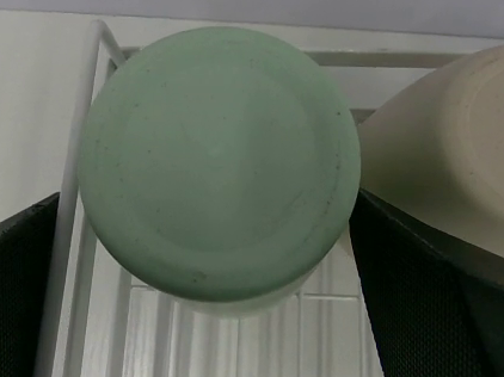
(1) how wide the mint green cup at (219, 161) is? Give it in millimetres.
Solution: approximately 59 millimeters
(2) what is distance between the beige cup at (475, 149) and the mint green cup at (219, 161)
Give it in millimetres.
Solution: approximately 70 millimeters
